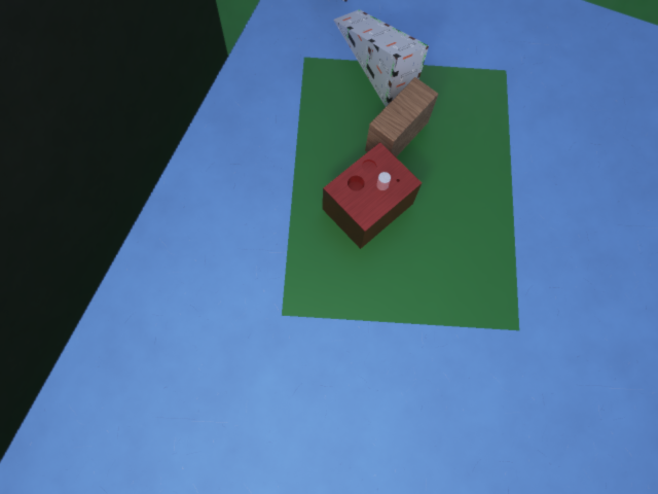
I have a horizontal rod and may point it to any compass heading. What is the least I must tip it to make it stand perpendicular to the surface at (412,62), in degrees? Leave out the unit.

0

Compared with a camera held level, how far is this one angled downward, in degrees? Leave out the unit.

71

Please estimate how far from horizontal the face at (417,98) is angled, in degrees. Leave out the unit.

0

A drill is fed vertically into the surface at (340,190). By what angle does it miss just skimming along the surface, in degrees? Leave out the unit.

90

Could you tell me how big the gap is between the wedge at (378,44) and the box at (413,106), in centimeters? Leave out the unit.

1

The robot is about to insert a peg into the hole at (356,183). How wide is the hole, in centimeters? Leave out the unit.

2

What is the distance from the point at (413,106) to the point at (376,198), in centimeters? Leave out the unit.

14

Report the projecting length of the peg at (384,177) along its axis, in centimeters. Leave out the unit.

2

